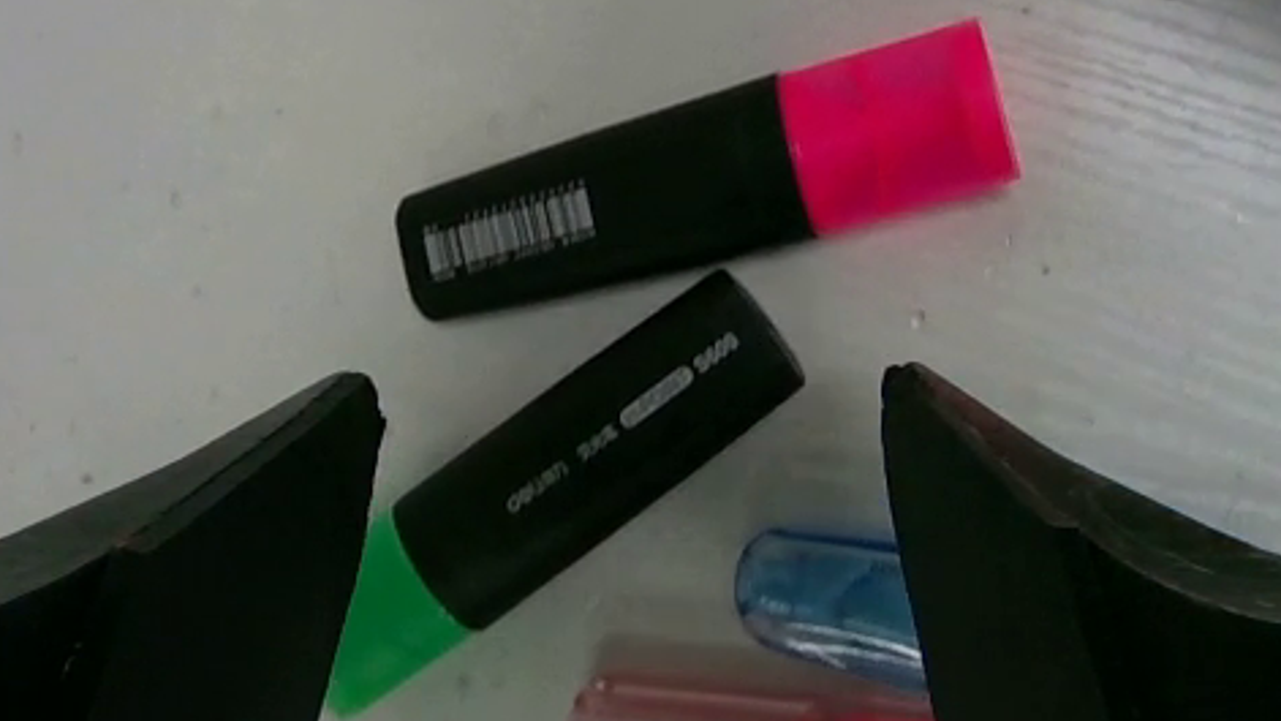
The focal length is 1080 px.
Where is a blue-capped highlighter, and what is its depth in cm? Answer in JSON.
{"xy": [820, 599], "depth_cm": 17.1}
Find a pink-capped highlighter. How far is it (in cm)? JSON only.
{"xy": [893, 129], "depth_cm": 16.2}
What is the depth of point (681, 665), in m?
0.185
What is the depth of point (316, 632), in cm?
12.2
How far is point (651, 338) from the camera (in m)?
0.178
